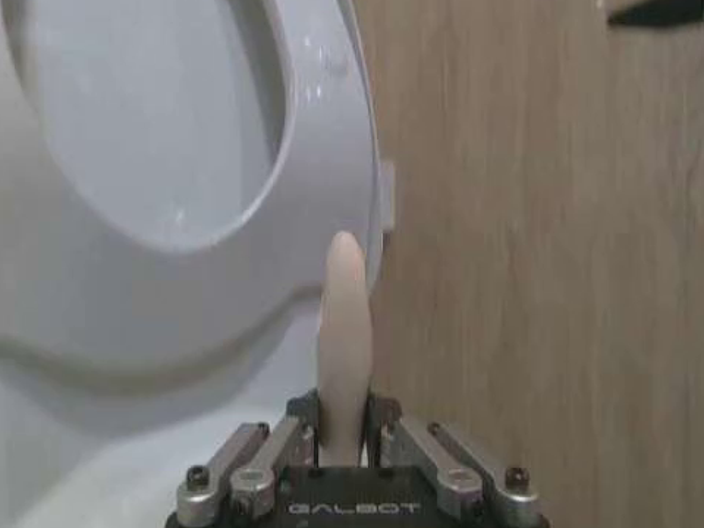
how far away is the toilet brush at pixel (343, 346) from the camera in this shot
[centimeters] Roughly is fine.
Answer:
Roughly 18 cm
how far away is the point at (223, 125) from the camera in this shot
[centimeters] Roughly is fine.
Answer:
Roughly 42 cm
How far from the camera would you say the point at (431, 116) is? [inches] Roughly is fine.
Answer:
Roughly 30 in
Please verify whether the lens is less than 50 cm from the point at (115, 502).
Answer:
Yes
